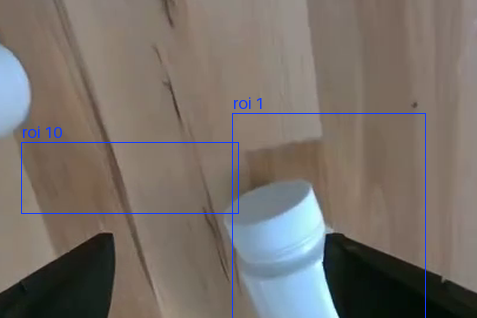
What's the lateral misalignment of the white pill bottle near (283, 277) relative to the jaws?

right: 2.3cm

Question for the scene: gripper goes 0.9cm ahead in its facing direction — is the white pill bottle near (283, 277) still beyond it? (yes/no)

yes

